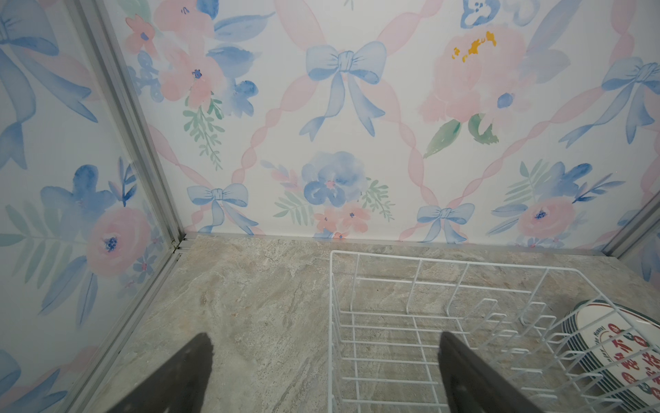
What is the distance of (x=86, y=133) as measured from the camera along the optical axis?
0.374m

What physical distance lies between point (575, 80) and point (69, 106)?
86.6 cm

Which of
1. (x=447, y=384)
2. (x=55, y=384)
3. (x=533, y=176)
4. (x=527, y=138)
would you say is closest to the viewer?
(x=447, y=384)

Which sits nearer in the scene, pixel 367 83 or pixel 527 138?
pixel 367 83

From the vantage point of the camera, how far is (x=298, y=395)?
13.26 inches

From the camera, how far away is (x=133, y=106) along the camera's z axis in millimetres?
430

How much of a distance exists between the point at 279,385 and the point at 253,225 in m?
0.350

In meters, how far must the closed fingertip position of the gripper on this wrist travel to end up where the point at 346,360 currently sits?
0.335

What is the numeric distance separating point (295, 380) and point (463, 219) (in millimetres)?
528

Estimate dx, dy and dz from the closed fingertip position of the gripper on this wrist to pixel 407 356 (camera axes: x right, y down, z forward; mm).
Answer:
(140, 176, 295)

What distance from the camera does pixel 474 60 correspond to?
0.417m

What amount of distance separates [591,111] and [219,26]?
0.722 m

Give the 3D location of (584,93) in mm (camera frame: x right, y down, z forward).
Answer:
(504, -215, 448)

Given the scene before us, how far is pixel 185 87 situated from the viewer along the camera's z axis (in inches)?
16.90

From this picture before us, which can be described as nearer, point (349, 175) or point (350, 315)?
point (350, 315)

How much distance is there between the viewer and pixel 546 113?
0.467 m

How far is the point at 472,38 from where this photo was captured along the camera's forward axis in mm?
399

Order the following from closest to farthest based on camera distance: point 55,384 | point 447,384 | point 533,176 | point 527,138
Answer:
point 447,384
point 55,384
point 527,138
point 533,176

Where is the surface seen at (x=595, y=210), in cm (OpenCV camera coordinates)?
(69.8, -0.4, 59.4)

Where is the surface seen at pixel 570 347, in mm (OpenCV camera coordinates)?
(425, 218, 397)

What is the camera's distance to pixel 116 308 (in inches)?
17.46

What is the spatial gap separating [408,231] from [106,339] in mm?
678

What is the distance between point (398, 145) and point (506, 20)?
0.811ft

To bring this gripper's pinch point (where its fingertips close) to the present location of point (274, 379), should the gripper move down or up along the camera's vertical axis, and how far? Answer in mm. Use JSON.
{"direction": "down", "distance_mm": 186}

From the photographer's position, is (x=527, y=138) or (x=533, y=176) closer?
(x=527, y=138)

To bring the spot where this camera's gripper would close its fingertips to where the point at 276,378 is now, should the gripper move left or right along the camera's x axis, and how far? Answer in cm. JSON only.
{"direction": "left", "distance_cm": 7.3}

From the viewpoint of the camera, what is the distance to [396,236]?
2.063ft
